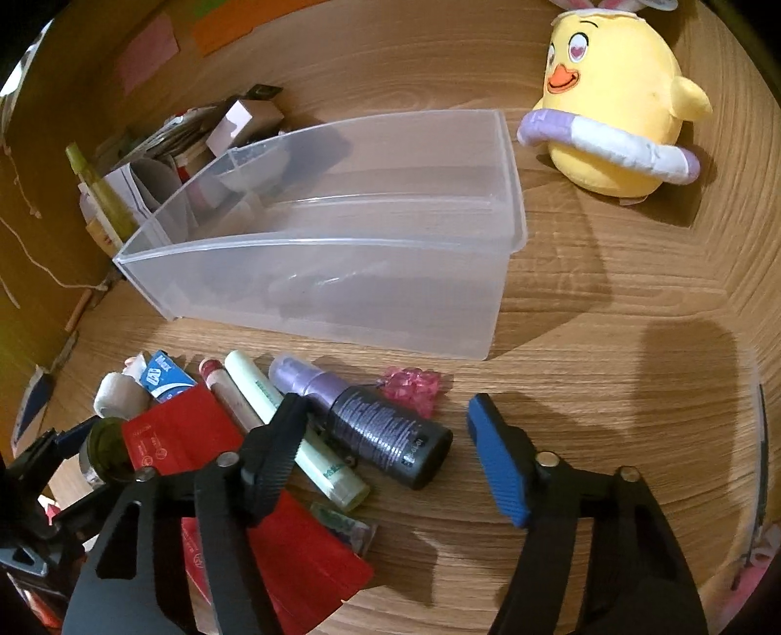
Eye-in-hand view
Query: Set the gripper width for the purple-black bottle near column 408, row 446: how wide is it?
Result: around 0.9in
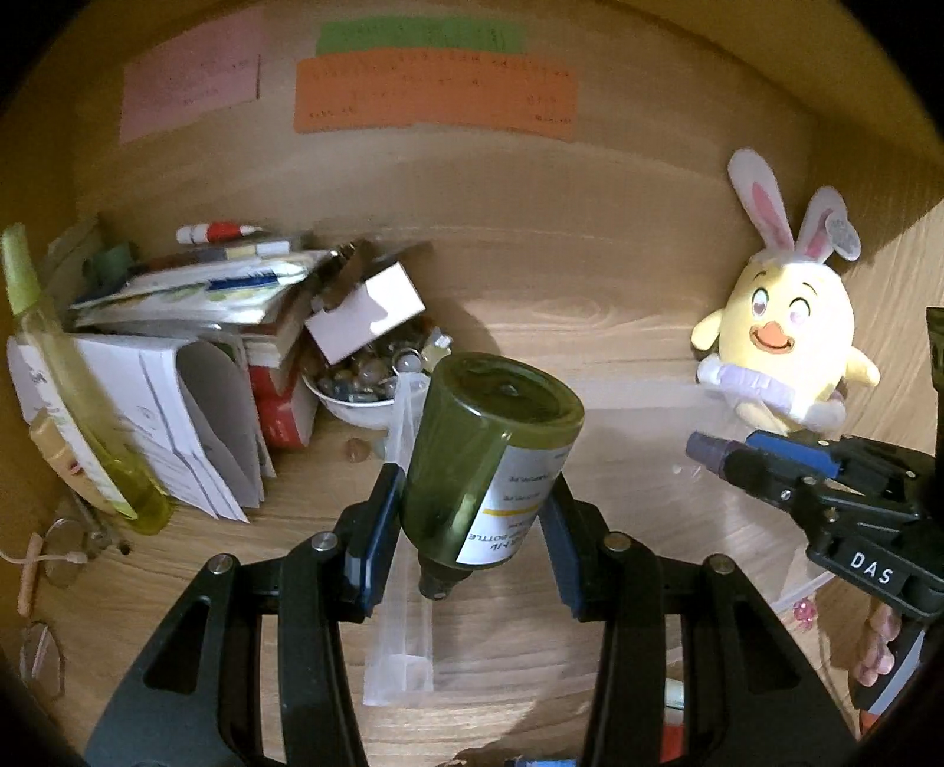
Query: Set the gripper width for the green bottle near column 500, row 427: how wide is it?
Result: around 1.5in
